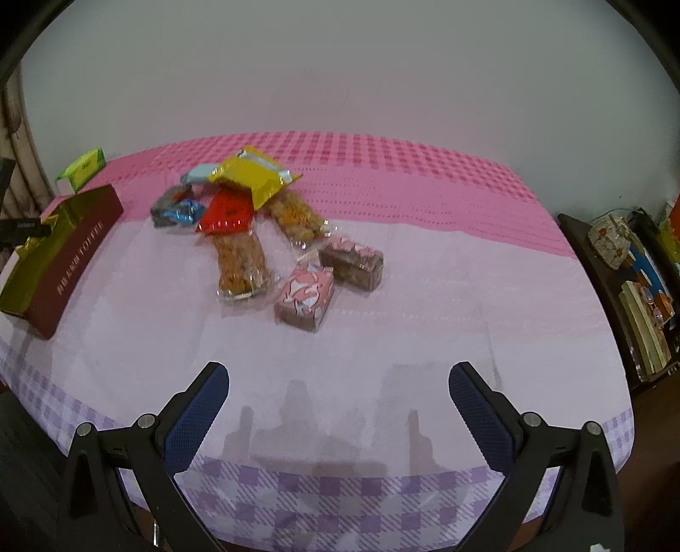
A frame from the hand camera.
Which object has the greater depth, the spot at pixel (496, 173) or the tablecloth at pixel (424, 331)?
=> The spot at pixel (496, 173).
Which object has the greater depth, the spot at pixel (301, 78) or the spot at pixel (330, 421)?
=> The spot at pixel (301, 78).
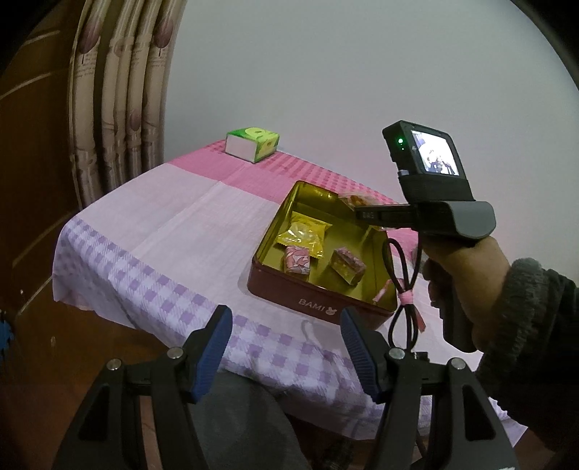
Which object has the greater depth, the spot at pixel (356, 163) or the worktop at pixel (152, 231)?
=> The spot at pixel (356, 163).
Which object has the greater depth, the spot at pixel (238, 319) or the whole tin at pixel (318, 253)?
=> The whole tin at pixel (318, 253).
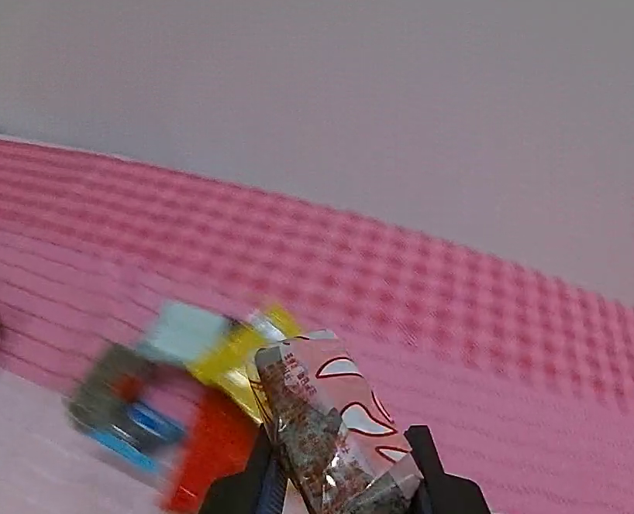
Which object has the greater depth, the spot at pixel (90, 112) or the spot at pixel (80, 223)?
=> The spot at pixel (90, 112).
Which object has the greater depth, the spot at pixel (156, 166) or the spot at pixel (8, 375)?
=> The spot at pixel (156, 166).
